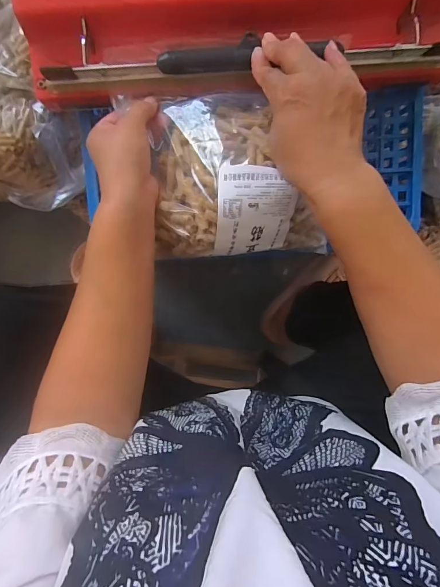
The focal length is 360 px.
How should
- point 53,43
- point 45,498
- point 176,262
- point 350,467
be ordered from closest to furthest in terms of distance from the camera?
point 45,498, point 350,467, point 53,43, point 176,262

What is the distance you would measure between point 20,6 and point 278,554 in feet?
1.52

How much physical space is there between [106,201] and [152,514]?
240mm

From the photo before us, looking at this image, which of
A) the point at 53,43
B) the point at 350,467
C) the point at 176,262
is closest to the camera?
the point at 350,467

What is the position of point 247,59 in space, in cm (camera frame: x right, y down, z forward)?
(2.5, -21.9, 32.9)

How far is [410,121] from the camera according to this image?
42.8cm

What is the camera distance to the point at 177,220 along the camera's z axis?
1.118 ft

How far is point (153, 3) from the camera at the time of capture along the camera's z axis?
0.34 m

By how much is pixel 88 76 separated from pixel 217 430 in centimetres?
34.6

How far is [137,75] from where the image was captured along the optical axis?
0.35m

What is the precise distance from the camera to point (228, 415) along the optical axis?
31.6 centimetres

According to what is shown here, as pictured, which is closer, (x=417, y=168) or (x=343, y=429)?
(x=343, y=429)

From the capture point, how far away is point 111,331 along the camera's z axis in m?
0.31

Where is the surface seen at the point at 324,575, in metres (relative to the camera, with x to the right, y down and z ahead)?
(0.057, 0.155, 0.204)

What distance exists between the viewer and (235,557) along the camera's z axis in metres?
0.18

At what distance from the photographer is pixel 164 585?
188 millimetres

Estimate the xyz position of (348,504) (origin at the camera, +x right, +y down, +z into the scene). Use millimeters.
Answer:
(83, 137, 241)

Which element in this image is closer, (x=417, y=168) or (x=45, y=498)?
(x=45, y=498)

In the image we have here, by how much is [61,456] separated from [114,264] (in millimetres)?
155

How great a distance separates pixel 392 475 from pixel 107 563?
0.19 meters

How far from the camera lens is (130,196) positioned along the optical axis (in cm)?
30.5

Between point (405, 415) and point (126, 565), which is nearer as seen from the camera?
point (126, 565)

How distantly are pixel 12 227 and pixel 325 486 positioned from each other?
0.68 metres
